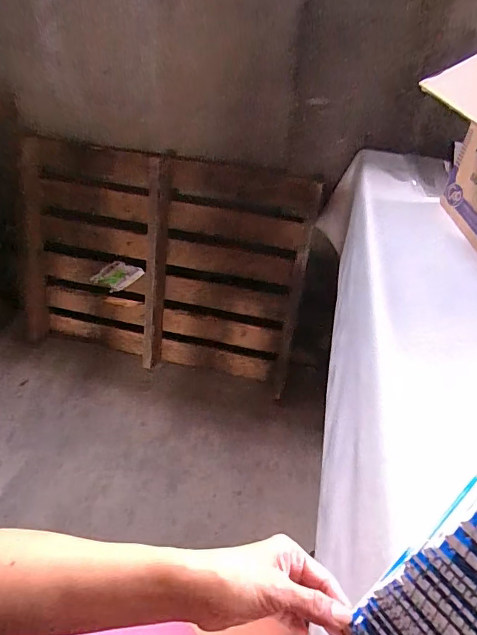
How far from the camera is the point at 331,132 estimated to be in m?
1.14

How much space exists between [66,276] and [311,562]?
1.34m

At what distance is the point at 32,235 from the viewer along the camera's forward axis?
1359 mm

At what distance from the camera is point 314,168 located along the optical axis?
125.7cm

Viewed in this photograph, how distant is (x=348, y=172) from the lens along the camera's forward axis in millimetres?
1052

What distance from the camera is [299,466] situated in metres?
1.22

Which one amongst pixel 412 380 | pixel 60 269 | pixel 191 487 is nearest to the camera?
pixel 412 380

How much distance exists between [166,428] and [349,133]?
3.446ft

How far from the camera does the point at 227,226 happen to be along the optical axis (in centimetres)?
124.9

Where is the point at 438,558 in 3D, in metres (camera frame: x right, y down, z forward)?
(0.095, 0.114, 0.189)

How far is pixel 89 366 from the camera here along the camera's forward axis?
55.97 inches

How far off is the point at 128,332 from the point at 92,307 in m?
0.16

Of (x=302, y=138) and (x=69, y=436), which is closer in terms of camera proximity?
(x=302, y=138)

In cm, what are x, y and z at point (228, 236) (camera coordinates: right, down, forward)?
(-3.0, -25.6, 125.9)

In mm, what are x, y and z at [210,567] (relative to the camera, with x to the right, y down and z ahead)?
(-21, 186, 296)

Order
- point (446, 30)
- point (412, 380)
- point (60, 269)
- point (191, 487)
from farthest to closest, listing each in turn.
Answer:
point (60, 269)
point (191, 487)
point (446, 30)
point (412, 380)

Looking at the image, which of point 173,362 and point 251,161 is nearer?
point 251,161

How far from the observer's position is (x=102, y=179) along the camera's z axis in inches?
50.19

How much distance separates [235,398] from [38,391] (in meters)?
0.66

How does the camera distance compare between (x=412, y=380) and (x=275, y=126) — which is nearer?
(x=412, y=380)

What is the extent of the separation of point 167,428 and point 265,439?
1.048ft

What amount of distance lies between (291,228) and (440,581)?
3.518 ft

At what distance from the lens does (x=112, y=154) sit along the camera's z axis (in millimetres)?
1208
